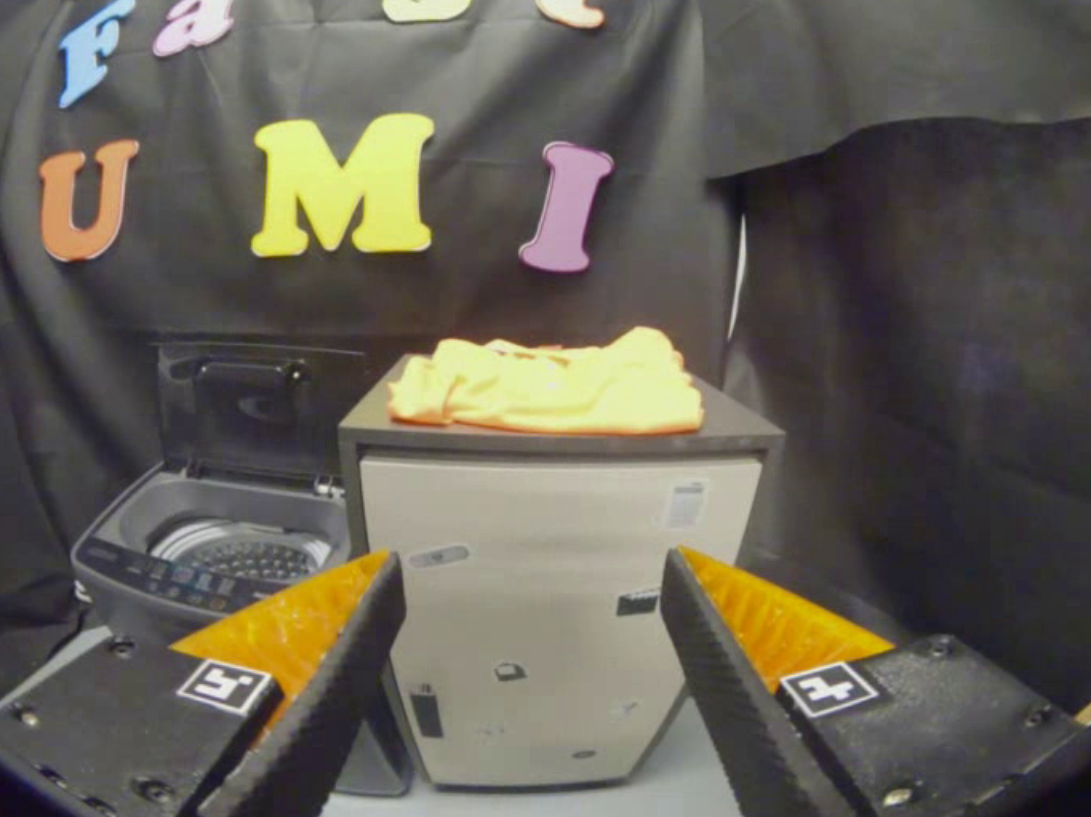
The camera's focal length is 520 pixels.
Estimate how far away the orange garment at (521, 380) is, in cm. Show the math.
Real size ~ 26.0 cm
Opposite edges: (397, 380), (688, 380)
Apparent size = 688 - 397 = 291 px
Distance from the camera = focal length * real size / apparent size = 520 * 26.0 / 291 = 46.5 cm
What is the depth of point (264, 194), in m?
0.855
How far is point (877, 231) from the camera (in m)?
0.589
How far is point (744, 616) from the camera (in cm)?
10.3
